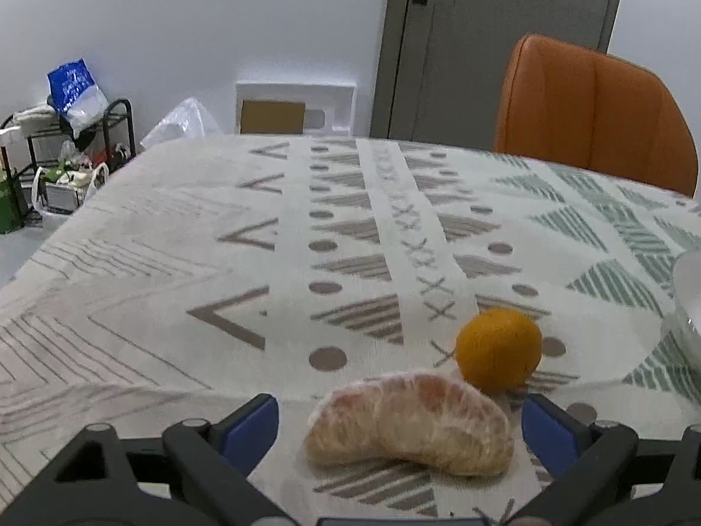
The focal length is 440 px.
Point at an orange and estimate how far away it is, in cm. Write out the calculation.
Location: (496, 353)
Edge pixels: (460, 369), (539, 330)
Size in the image = sqrt((539 - 460)^2 + (369 - 330)^2) = 88 px
Physical size: about 4.3 cm
Distance = focal length * physical size / size in the image = 440 * 4.3 / 88 = 21.5 cm
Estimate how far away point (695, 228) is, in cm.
43.9
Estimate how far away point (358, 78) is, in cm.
152.3
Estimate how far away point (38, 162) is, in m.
1.474
